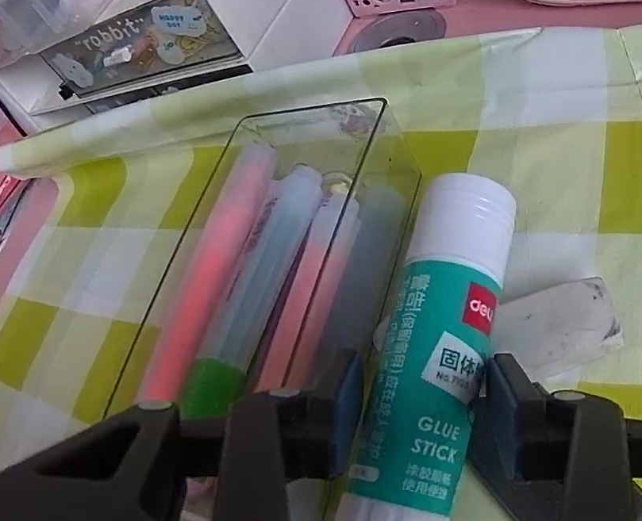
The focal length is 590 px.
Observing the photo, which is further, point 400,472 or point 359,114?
point 359,114

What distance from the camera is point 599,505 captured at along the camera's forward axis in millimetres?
61

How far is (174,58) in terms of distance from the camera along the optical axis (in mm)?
290

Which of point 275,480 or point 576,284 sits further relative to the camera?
point 576,284

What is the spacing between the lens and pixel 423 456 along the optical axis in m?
0.124

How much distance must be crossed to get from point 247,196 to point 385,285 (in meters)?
0.063

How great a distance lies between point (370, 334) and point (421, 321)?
0.072m

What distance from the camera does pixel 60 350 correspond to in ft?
0.997

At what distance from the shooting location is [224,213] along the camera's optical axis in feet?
0.748

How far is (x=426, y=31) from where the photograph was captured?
0.303 m

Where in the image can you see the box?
(306, 123)

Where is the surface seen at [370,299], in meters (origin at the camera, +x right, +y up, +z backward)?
(0.018, -0.014, -0.213)

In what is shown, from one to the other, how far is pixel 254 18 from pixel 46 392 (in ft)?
0.727

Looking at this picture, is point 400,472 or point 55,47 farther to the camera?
point 55,47

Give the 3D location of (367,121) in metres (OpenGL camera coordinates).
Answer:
(0.018, 0.054, -0.225)

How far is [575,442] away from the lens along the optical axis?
77mm

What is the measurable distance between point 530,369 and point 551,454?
0.268 ft

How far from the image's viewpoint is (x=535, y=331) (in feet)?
0.574

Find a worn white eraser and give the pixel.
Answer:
(564, 325)
